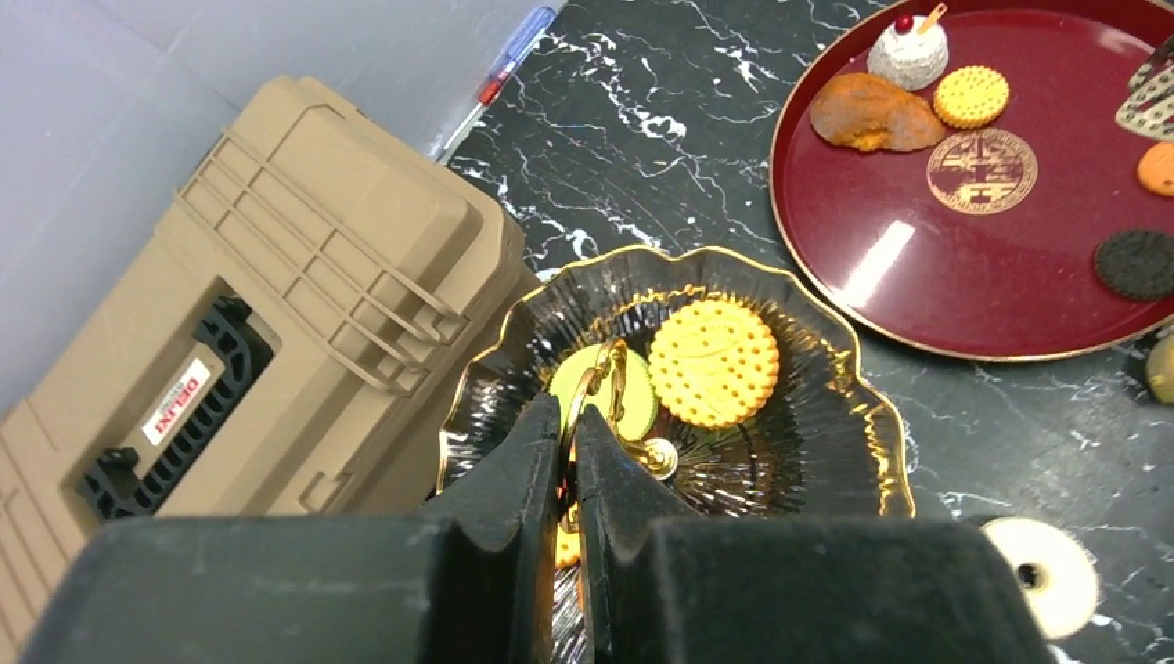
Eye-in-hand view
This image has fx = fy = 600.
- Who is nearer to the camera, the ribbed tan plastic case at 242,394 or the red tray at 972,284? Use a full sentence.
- From the camera's viewpoint, the closer of the ribbed tan plastic case at 242,394 and the red tray at 972,284 is the ribbed tan plastic case.
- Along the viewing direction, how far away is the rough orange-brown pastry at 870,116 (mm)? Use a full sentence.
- In camera coordinates, the rough orange-brown pastry at 870,116 has a depth of 460 mm.
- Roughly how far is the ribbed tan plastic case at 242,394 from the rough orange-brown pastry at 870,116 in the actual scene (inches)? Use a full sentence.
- In the real scene, the ribbed tan plastic case at 242,394 and the rough orange-brown pastry at 870,116 are separated by 19.0 in, point to point.
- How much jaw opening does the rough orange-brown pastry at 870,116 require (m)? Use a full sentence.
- For the rough orange-brown pastry at 870,116, the width is 0.053 m.
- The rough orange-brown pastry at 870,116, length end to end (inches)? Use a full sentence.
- In real life, the rough orange-brown pastry at 870,116 is about 4.0 in long.
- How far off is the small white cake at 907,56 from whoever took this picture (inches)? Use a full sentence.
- The range from the camera to the small white cake at 907,56 is 17.8 in.
